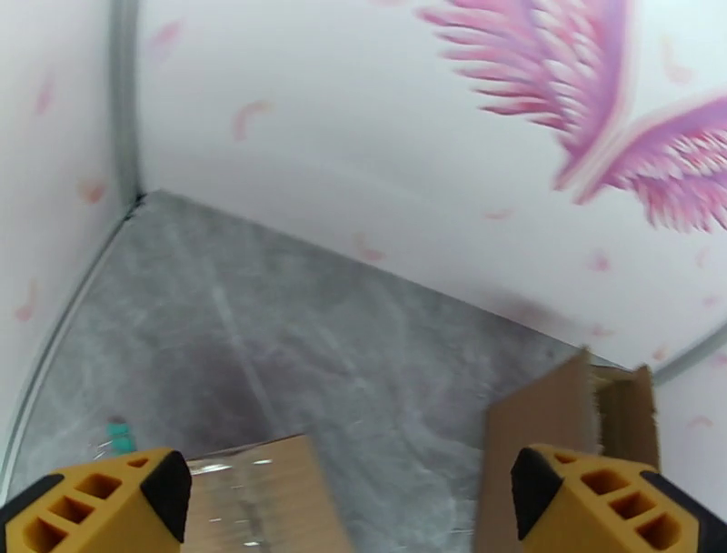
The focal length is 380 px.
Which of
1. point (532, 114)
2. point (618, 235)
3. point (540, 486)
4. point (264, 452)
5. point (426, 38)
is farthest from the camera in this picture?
point (618, 235)

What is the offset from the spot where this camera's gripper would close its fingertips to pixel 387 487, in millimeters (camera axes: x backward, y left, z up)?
(-338, -38, -203)

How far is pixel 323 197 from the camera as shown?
0.519 meters

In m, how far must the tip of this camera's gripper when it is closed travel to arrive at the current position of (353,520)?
0.379

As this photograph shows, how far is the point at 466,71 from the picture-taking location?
345mm

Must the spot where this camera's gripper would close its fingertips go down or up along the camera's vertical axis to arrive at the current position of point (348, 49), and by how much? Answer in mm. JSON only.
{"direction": "up", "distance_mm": 297}

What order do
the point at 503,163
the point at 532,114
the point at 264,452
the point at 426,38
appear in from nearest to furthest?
1. the point at 264,452
2. the point at 426,38
3. the point at 532,114
4. the point at 503,163

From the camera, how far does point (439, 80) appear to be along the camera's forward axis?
36.0 cm

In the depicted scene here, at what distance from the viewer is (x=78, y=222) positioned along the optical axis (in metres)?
0.431

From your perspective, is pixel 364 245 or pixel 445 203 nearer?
pixel 445 203

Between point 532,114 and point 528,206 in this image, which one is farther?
point 528,206

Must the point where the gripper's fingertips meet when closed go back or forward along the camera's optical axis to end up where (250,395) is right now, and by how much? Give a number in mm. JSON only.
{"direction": "forward", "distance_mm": 348}

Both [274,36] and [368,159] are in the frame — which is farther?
[368,159]

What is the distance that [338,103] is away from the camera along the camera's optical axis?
0.403 metres

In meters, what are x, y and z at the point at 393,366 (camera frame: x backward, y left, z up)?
(-0.525, -0.053, -0.112)

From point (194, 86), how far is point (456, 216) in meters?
0.387

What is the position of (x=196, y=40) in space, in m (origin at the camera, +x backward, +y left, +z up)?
(-0.348, 0.186, 0.288)

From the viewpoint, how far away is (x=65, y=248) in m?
0.418

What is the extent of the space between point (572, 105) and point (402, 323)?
1.276 feet

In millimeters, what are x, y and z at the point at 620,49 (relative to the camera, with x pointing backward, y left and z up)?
(-263, -285, 252)

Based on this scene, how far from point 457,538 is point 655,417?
30.9cm

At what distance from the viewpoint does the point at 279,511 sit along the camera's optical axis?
0.773 feet

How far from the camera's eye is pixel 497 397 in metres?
0.554

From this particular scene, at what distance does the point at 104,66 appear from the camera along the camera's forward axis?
0.333 m

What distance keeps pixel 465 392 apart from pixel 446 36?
18.62 inches

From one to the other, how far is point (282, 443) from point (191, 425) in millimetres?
188
